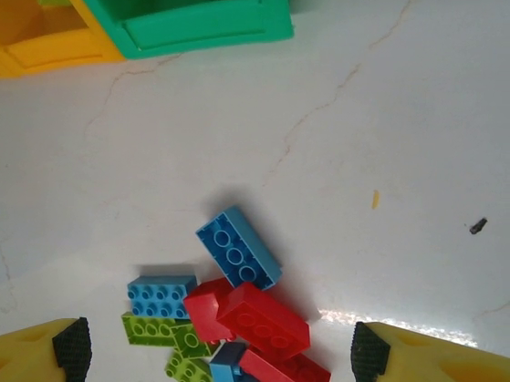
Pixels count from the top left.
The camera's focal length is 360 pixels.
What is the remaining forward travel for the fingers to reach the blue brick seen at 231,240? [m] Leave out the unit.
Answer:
0.155
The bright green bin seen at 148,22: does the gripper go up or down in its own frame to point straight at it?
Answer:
up
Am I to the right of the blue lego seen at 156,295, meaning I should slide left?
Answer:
yes
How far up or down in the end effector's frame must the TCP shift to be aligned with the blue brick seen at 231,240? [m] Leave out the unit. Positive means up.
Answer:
-0.066
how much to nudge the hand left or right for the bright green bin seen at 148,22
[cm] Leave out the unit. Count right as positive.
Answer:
-4.6
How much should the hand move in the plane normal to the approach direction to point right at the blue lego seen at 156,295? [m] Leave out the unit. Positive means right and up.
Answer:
(-0.054, -0.132)
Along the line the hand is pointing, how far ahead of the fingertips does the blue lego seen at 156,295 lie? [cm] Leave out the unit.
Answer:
17.1
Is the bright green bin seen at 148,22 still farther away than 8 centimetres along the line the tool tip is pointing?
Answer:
yes
